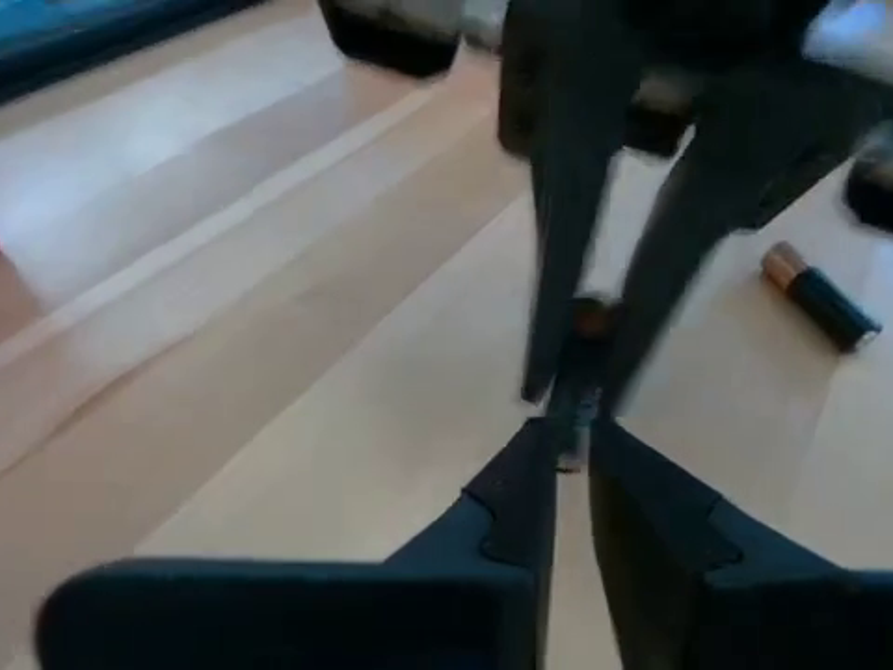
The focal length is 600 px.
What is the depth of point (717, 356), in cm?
21.2
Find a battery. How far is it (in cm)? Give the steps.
Position in the image: (802, 281)
Endpoints: (765, 253), (866, 342)
Span in pixels = √((866 - 765)² + (342 - 253)²) = 135 px
Physical span ≈ 4.9 cm
Depth = focal length · physical span / span in pixels = 600 · 4.9 / 135 = 21.8 cm
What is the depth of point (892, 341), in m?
0.222
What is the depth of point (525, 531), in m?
0.065
